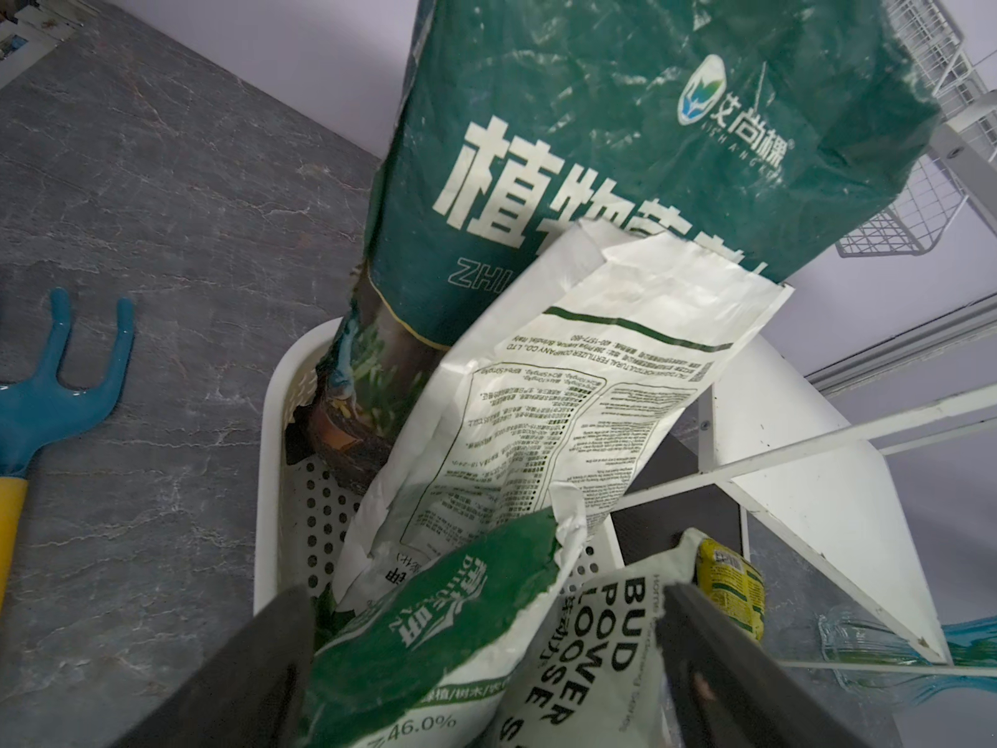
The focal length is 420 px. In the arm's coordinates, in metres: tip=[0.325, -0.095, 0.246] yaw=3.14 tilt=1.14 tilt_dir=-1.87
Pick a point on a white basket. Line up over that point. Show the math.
White basket: at (300, 536)
Going straight down, the gripper lands at: (283, 647)
Gap right in the image ≈ -0.005 m, after correcting for the viewing angle (in raw pixels, the point is right of the landing spot)
Gap up in the image ≈ 0.059 m
Image right, in the arm's axes = (cos(yaw), sin(yaw)) = (cos(3.14), sin(3.14)) = (-1.000, 0.002)
Image up, in the arm's axes = (-sin(yaw), cos(yaw)) = (-0.002, -1.000)
Move = gap right × image right + gap up × image up = -0.005 × (-1.000, 0.002) + 0.059 × (-0.002, -1.000) = (0.005, -0.059) m
Goal = tip + move = (0.325, -0.095) + (0.005, -0.059) = (0.330, -0.154) m
Distance to move = √(0.005² + (-0.059)²) = 0.059 m
Already lined up (within 0.02 m)? 0.059 ≥ 0.02, so no
